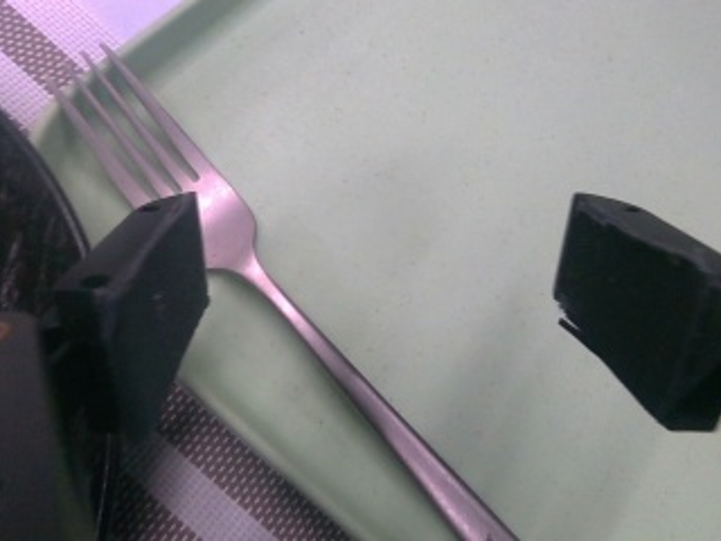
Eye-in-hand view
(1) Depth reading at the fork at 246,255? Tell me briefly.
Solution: It's roughly 132mm from the lens.
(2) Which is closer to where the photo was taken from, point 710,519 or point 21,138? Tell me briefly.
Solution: Point 21,138 is closest.
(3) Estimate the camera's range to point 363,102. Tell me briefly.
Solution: Point 363,102 sits about 151mm away.
